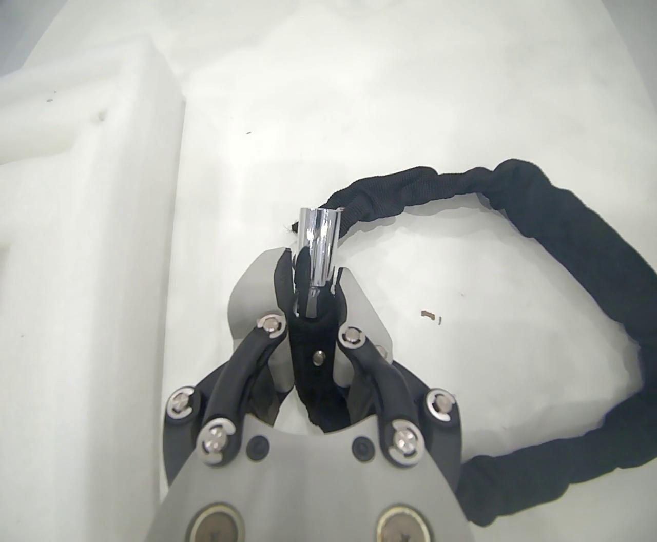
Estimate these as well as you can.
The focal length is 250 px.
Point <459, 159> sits 158 mm from the camera.
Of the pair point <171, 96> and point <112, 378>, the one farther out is point <171, 96>.
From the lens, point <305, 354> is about 108 mm away.
